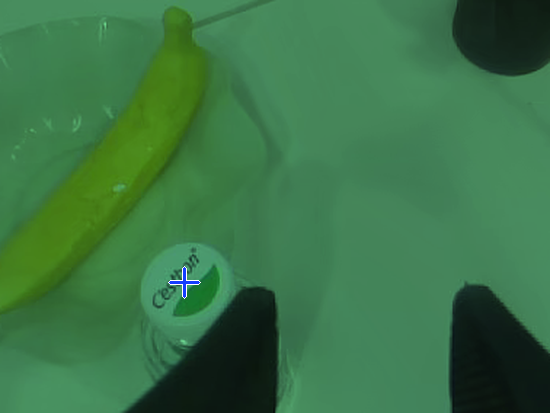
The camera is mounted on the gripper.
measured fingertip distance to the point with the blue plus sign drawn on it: 14cm
